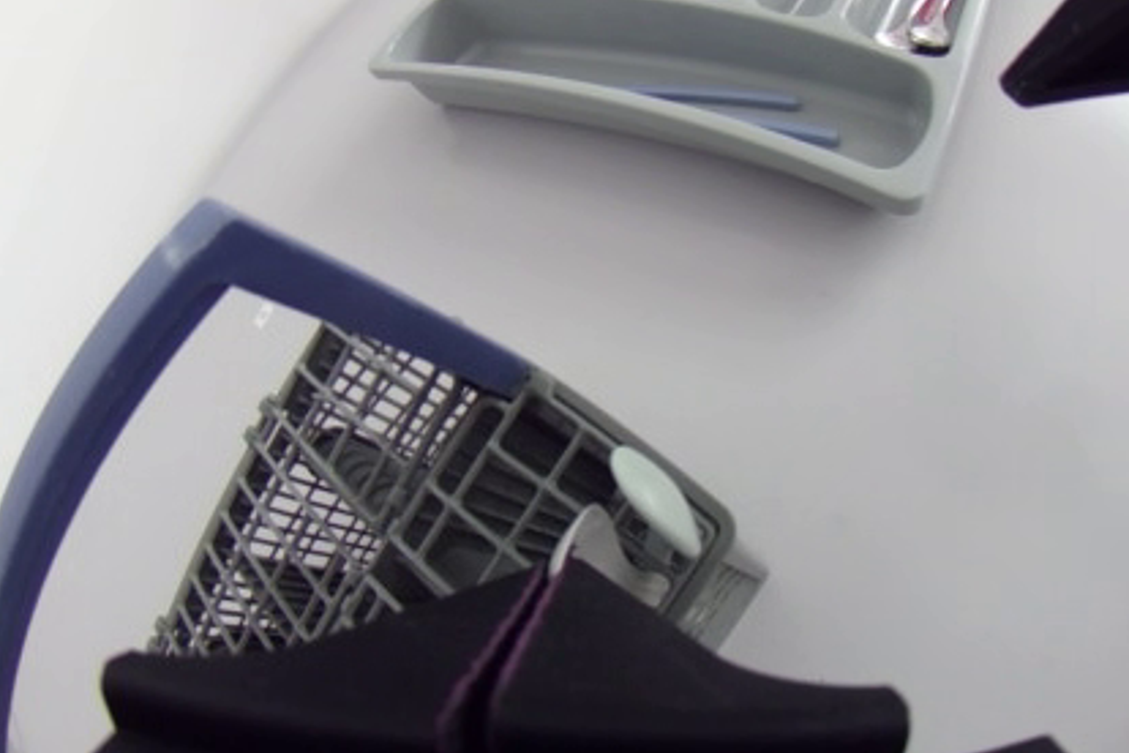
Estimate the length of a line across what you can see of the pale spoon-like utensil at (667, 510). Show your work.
Physical size ≈ 2.6 cm
Opposite edges: (612, 451), (703, 549)
Size in pixels = sqrt((703 - 612)^2 + (549 - 451)^2) = 134 px
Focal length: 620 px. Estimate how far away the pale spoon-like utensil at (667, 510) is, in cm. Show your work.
Distance = focal length * physical size / size in pixels = 620 * 2.6 / 134 = 12.0 cm
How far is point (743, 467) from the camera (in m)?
0.245
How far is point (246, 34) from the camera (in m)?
0.497
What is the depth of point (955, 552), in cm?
20.1
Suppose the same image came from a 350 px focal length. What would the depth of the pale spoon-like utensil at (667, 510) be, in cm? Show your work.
Distance = focal length * physical size / size in pixels = 350 * 2.6 / 134 = 6.8 cm
